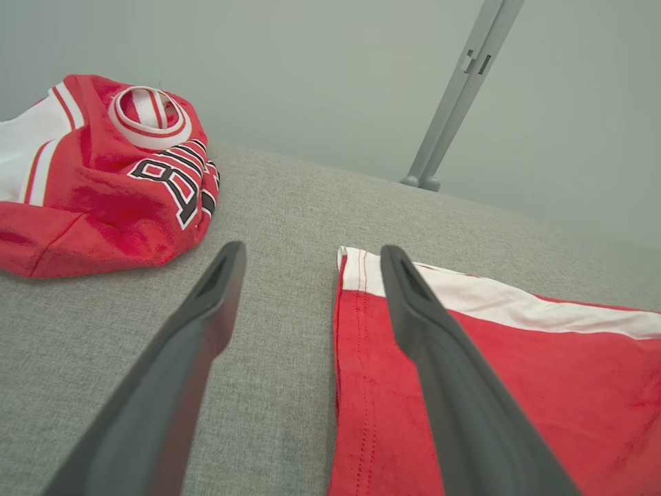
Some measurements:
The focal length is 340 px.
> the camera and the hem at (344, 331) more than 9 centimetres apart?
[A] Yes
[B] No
A
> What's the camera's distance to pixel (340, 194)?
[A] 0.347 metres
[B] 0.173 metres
A
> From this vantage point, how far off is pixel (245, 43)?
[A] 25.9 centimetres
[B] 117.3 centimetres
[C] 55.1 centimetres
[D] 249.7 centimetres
C
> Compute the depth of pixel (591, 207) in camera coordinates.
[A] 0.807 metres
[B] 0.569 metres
A
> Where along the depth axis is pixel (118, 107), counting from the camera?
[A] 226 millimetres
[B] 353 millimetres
A
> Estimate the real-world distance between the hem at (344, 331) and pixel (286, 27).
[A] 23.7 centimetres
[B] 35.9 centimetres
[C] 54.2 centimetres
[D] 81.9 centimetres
C
